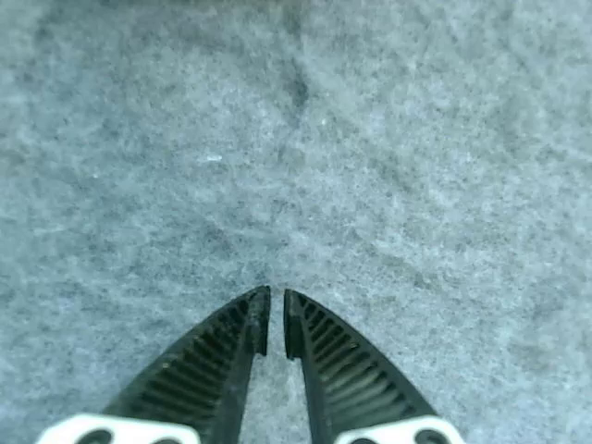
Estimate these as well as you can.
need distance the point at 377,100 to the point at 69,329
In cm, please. about 12.1 cm
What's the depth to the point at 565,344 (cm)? about 13.9 cm
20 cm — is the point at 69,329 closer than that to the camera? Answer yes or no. yes
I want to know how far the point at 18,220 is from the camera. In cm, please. about 12.7 cm
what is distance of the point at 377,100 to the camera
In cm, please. about 14.1 cm
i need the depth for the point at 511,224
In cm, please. about 14.2 cm
